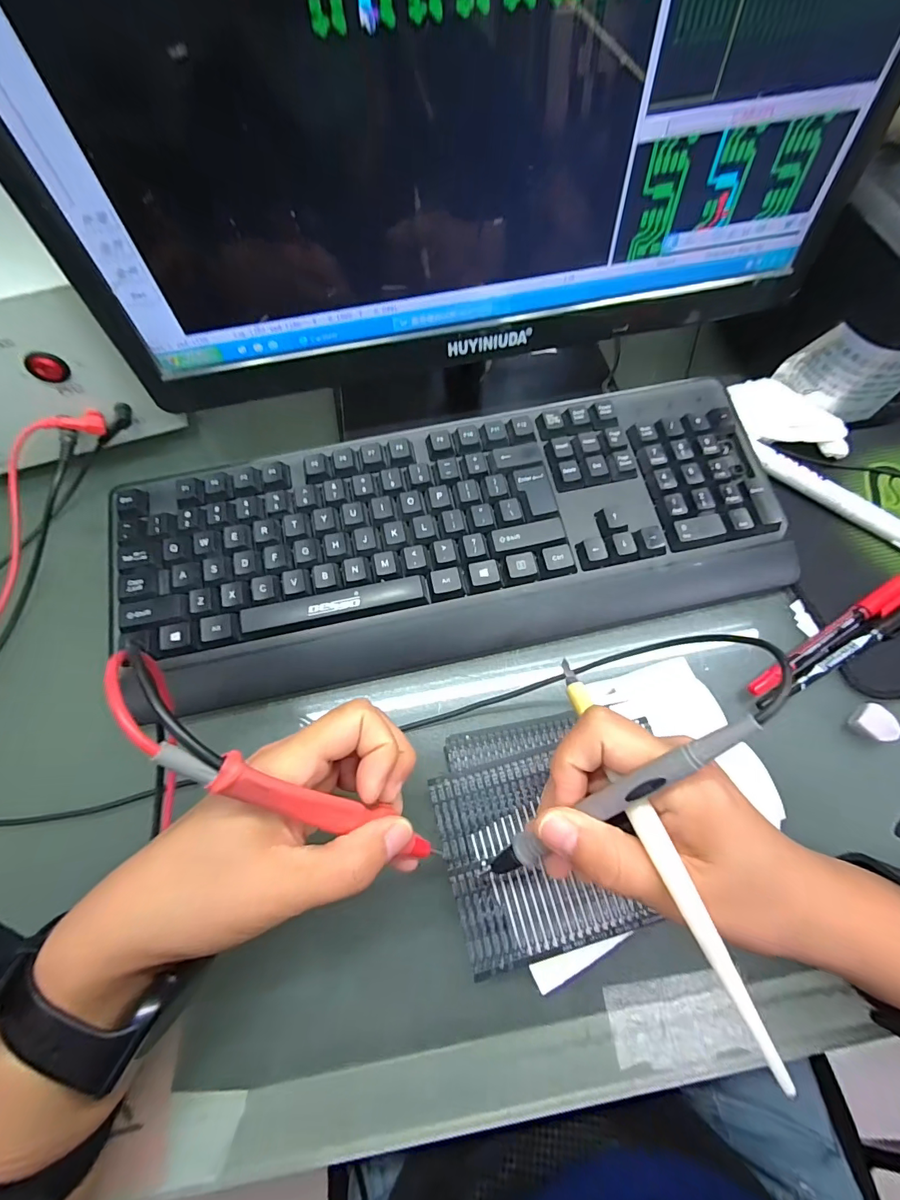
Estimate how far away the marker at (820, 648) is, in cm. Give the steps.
Opposite edges: (750, 695), (899, 584)
Real span across the line of sight ≈ 11.8 cm
Span in the image = √((899 - 750)² + (695 - 584)²) = 186 px
Focal length ≈ 440 px
Distance = focal length · real span / span in the image = 440 · 11.8 / 186 = 27.9 cm
